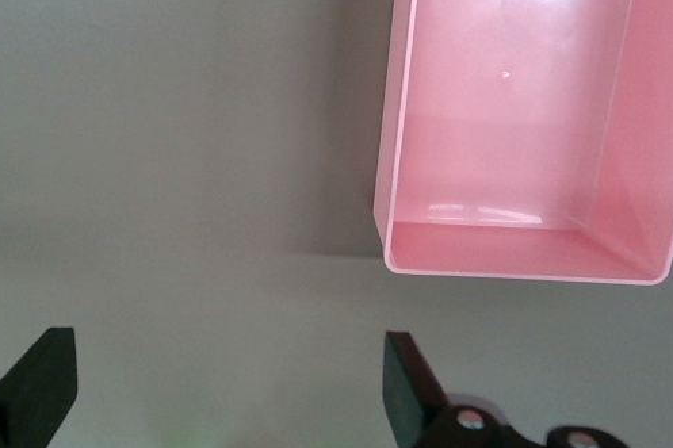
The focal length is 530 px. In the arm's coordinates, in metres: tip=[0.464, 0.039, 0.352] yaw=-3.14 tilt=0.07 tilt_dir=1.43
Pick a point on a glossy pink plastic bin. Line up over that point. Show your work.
Glossy pink plastic bin: at (530, 66)
Going straight down, the gripper lands at: (259, 143)
Error right in the image ≈ 0.260 m
Error up in the image ≈ 0.073 m
Image right, in the arm's axes = (cos(yaw), sin(yaw)) = (cos(-3.14), sin(-3.14)) = (-1.000, -0.002)
Image up, in the arm's axes = (-sin(yaw), cos(yaw)) = (0.002, -1.000)
Move = error right × image right + error up × image up = 0.260 × (-1.000, -0.002) + 0.073 × (0.002, -1.000) = (-0.260, -0.074) m
Goal = tip + move = (0.464, 0.039) + (-0.260, -0.074) = (0.204, -0.035) m
Length of the move = √((-0.260)² + (-0.074)²) = 0.270 m
Lined up before the move (within 0.02 m)? 0.270 ≥ 0.02, so no
